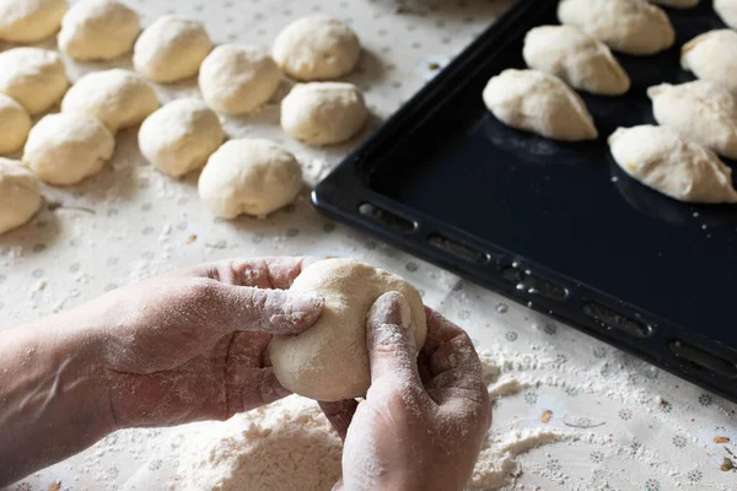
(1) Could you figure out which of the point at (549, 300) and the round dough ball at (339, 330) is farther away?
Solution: the point at (549, 300)
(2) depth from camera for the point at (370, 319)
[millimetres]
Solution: 542 millimetres
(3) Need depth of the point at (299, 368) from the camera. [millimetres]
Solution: 540 millimetres
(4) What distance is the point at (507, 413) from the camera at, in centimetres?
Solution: 62.5 centimetres
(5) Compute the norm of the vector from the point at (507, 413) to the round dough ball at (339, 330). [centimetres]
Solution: 13.6 centimetres
